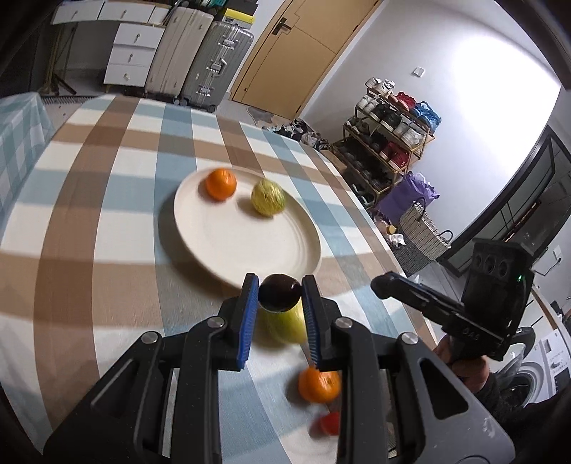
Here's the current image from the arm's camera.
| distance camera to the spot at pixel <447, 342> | 17.6 centimetres |
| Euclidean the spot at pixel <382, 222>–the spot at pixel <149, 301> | 102.5 centimetres |
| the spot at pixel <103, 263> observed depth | 15.7 centimetres |
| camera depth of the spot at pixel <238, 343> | 7.2 centimetres |
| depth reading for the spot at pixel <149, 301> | 16.4 centimetres |
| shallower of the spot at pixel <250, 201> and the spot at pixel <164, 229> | the spot at pixel <164, 229> |
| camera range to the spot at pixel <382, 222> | 98.0 centimetres |
